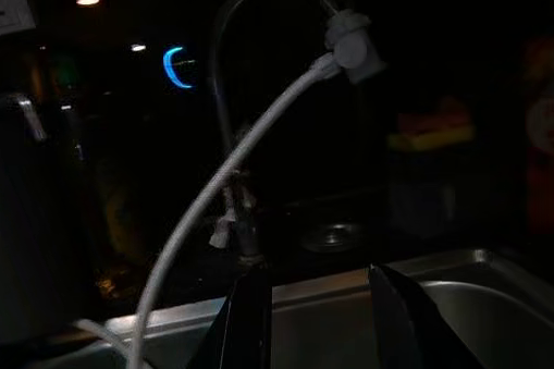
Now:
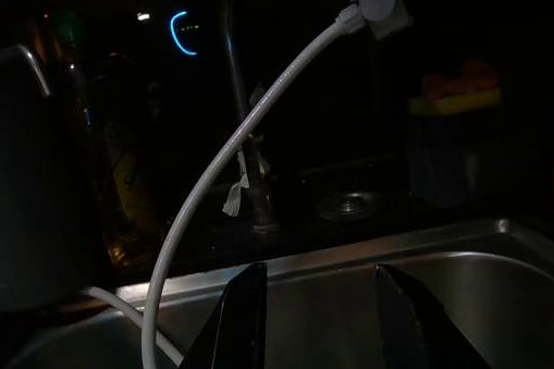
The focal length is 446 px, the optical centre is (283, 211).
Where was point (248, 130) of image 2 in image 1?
[234, 165]
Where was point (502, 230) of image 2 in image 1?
[479, 260]
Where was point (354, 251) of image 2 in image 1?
[337, 282]
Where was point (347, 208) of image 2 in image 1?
[331, 239]
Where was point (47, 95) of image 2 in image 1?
[41, 138]
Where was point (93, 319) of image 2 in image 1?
[82, 351]
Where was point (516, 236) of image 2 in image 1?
[492, 266]
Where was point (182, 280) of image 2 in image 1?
[170, 311]
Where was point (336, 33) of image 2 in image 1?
[313, 79]
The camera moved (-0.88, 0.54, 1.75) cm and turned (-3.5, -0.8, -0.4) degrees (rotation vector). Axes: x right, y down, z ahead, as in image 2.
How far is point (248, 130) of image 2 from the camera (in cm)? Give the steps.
In image 1: (234, 165)
Lens distortion: small
With the camera's turn undone = (234, 165) rotated by (3.5, 0.8, 0.4) degrees = (240, 137)
Parallax in x = 240 - 248 = -8 px, too small to triangulate
Estimated depth ≈ 36.1 cm
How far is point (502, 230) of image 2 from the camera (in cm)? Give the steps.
In image 1: (479, 260)
Lens distortion: small
With the camera's turn undone = (479, 260) rotated by (3.5, 0.8, 0.4) degrees = (485, 234)
Parallax in x = 485 - 502 = -17 px
Pixels from centre = 485 - 283 = 202 px
Depth = (focal length × move right - pixels from centre × move ahead) / parallax = (446 × (-0.88) - 202 × 1.75) / (-17) = (-392.48 - 353.5) / (-17) = -745.98 / (-17) = 43.9 cm
